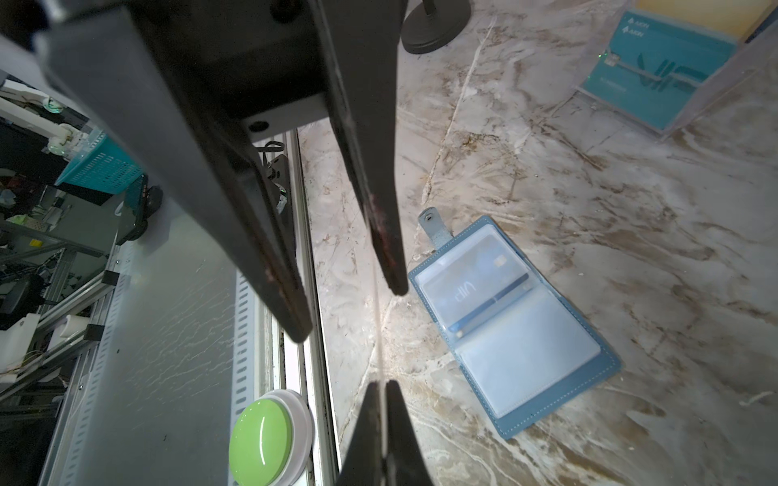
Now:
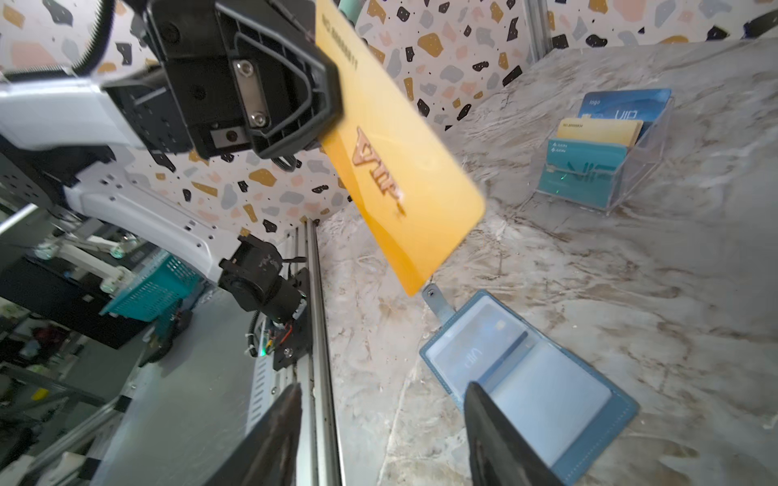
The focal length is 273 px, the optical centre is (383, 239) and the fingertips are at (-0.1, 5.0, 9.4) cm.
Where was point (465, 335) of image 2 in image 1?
[460, 266]
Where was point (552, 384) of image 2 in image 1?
[542, 331]
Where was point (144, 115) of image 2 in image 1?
out of view
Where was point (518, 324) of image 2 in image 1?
[520, 263]
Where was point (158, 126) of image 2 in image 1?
out of view
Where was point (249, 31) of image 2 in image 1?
out of view
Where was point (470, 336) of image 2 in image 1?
[465, 268]
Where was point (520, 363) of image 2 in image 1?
[513, 304]
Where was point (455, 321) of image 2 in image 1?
[450, 248]
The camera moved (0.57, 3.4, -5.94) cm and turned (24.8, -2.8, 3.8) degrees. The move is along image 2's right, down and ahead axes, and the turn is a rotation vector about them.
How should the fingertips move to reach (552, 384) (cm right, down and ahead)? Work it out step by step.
Same point in image 1: (542, 331)
Lens distortion: small
Corrected for the turn = (542, 331) rotated by (-24.8, 2.8, -3.8) degrees = (625, 488)
Parallax in y = 488 − 384 = 104 px
Pixels from centre = 488 − 239 = 249 px
Depth = (focal length × move down − pixels from centre × move ahead) ÷ parallax = (273 × 3.4 − 249 × (-5.94)) ÷ 104 = (928.2 − (-1479.06)) ÷ 104 = 2407.26 ÷ 104 = 23.1 cm
Right of the camera ≈ 14.3 cm
Down from the camera ≈ 11.6 cm
Offset = (right, down, depth) − fingertips = (14.3, 11.6, 23.1) − (-0.1, 5.0, 9.4) = (14.4, 6.6, 13.7) cm
If I closed now, would that point be between the fingertips? no
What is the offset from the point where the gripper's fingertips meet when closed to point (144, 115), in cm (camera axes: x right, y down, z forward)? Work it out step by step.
Same point in image 1: out of view, so can't triangulate
Estimated depth ≈ 21.8 cm
Right of the camera ≈ -19.1 cm
Down from the camera ≈ -9.4 cm
Offset = (right, down, depth) − fingertips = (-19.1, -9.4, 21.8) − (-0.1, 5.0, 9.4) = (-19.0, -14.4, 12.4) cm
If I closed now, would that point be between the fingertips? no
